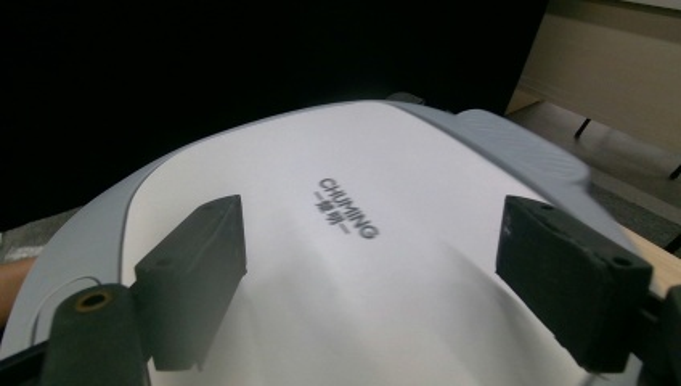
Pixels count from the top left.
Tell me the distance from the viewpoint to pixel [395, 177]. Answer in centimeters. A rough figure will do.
around 16 centimeters
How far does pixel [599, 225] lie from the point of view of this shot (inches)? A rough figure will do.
around 4 inches
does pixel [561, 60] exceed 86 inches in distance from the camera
no
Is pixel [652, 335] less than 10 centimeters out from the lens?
yes
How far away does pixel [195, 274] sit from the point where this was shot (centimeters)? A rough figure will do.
around 7 centimeters
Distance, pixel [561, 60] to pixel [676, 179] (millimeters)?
around 762 millimeters
